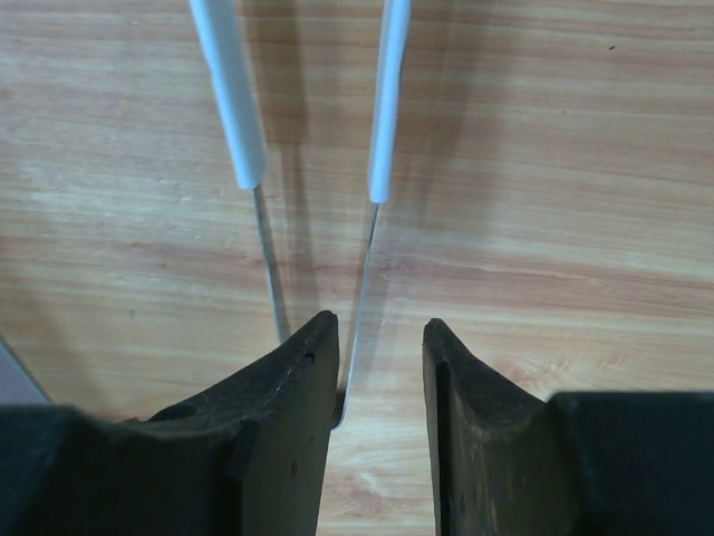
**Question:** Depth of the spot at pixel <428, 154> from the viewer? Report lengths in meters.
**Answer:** Approximately 0.157 meters

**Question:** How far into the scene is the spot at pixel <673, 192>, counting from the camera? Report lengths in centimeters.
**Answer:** Approximately 15.8 centimeters

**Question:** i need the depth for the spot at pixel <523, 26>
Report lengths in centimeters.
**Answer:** Approximately 13.5 centimeters

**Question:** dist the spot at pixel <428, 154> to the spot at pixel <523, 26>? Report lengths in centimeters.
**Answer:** Approximately 4.7 centimeters

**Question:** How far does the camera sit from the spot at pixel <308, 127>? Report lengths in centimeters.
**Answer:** Approximately 15.6 centimeters

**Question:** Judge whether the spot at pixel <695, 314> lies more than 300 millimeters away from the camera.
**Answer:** No

